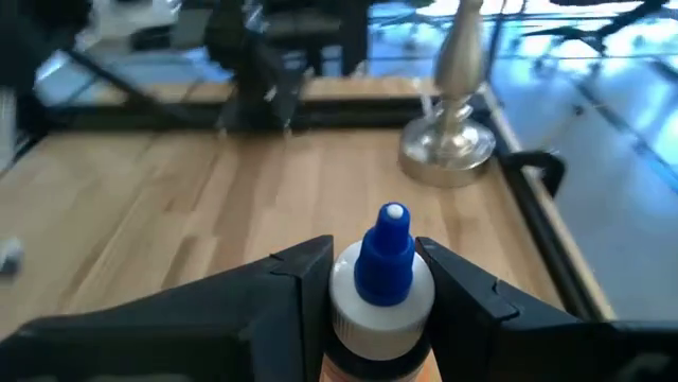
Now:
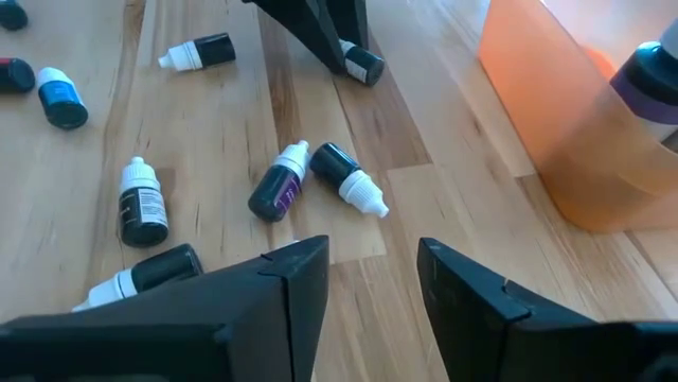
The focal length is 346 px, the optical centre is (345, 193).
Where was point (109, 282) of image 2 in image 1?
out of view
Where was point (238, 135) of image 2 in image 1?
out of view
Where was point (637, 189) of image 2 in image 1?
out of view
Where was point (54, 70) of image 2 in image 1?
out of view
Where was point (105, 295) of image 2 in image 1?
out of view
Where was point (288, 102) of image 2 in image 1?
out of view
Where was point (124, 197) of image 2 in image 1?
out of view
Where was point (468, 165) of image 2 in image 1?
out of view
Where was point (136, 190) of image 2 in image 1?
out of view
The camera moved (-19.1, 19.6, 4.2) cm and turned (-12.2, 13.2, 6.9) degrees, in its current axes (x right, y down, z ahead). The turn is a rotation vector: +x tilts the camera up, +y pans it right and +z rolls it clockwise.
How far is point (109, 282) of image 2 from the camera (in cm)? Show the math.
Match in image 1: out of view, so can't triangulate
Estimated depth ≈ 13.8 cm
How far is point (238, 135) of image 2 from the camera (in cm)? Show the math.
Match in image 1: out of view, so can't triangulate
Estimated depth ≈ 20.6 cm
